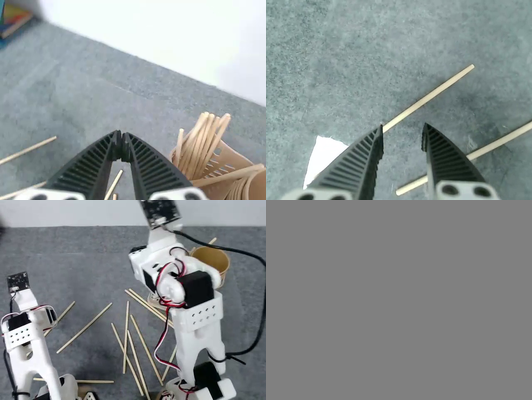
pixel x=191, y=66 depth (from camera) = 0.462 m
distance camera to pixel x=4, y=47 = 0.490 m
measured distance pixel x=46, y=109 to pixel x=166, y=62 = 0.307 m
measured distance pixel x=191, y=66 to pixel x=45, y=57 = 0.369 m
pixel x=45, y=57 camera distance = 0.483 m
which farther pixel x=46, y=109 or pixel x=166, y=62 = pixel x=166, y=62
